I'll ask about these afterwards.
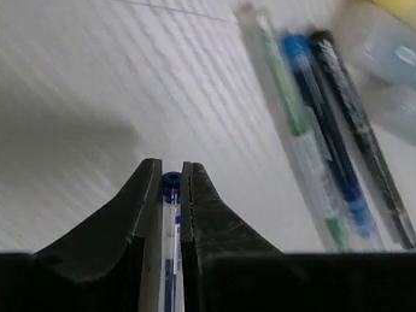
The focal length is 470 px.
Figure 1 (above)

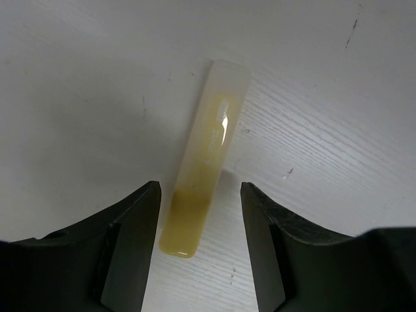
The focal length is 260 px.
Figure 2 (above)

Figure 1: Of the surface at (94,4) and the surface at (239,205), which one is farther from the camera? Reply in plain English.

Of the surface at (239,205) and the surface at (94,4), the more remote from the camera is the surface at (239,205).

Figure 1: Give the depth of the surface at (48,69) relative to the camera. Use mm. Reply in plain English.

The depth of the surface at (48,69) is 137 millimeters.

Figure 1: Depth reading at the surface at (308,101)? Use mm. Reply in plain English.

The depth at the surface at (308,101) is 184 millimeters.

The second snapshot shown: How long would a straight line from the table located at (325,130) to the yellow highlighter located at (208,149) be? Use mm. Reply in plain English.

Straight-line distance, the table located at (325,130) to the yellow highlighter located at (208,149): 75 millimeters.

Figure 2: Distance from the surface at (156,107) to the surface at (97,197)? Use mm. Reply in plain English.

The vector from the surface at (97,197) to the surface at (156,107) has a length of 68 millimeters.

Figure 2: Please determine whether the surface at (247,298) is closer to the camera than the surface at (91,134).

no

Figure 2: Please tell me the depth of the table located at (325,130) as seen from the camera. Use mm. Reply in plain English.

In camera coordinates, the table located at (325,130) has a depth of 160 millimeters.

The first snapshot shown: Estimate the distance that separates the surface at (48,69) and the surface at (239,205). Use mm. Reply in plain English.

Between the surface at (48,69) and the surface at (239,205), the distance is 95 millimeters.

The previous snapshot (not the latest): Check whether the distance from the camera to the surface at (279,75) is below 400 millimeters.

yes

